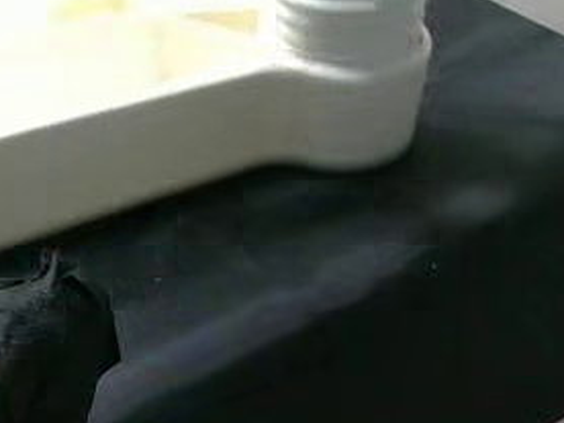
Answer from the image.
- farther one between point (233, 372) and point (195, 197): Point (195, 197).
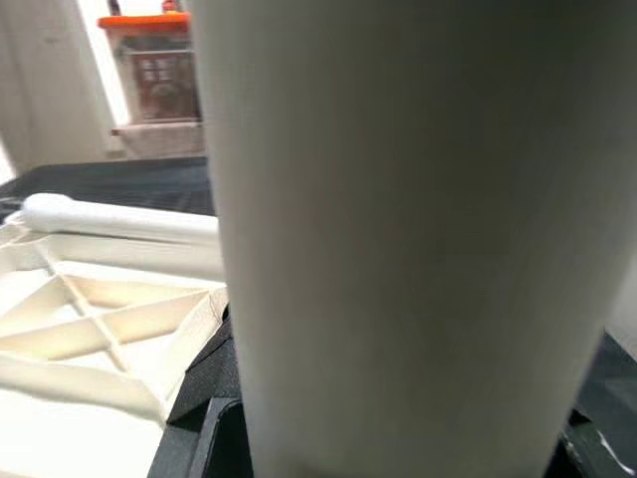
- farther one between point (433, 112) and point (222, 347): Point (222, 347).
